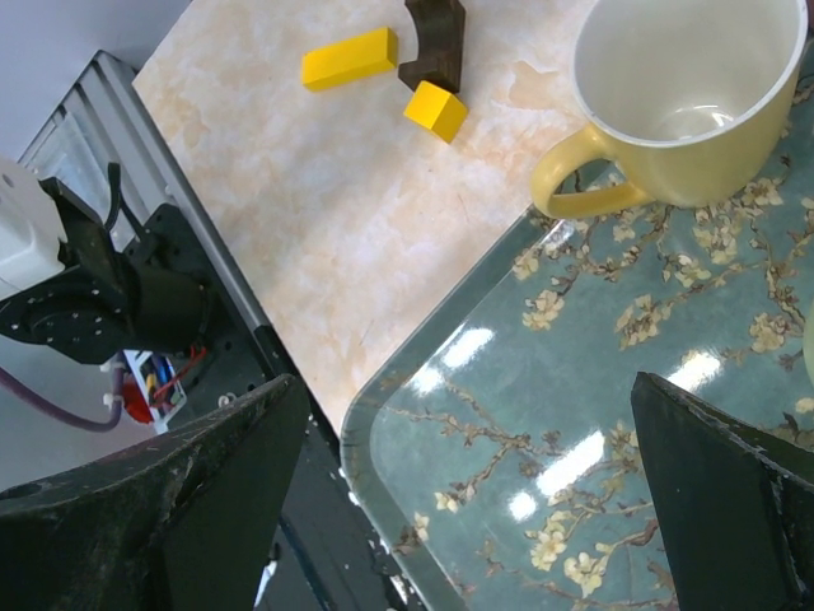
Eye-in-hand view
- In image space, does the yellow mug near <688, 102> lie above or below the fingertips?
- Above.
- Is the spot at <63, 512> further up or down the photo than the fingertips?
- Down.
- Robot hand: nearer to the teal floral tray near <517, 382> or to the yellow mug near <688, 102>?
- The teal floral tray.
